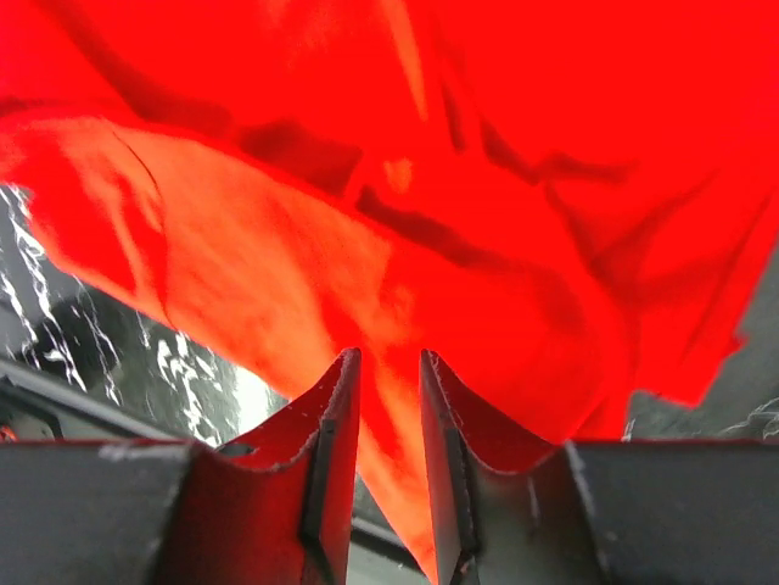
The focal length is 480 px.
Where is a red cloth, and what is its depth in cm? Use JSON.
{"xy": [526, 189], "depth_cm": 17.7}
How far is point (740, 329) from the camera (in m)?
0.187
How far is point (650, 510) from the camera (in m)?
0.031
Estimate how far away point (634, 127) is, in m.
0.162
